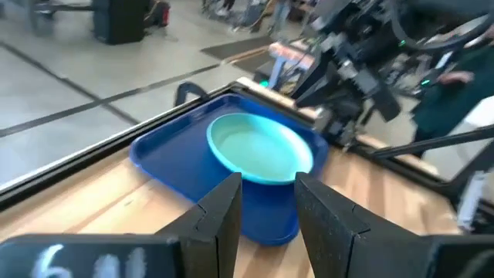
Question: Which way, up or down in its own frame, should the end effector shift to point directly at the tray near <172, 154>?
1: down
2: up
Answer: 1

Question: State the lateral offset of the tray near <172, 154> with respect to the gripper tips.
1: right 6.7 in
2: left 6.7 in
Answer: 2

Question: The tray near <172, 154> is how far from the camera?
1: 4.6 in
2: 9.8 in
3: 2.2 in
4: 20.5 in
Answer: 4

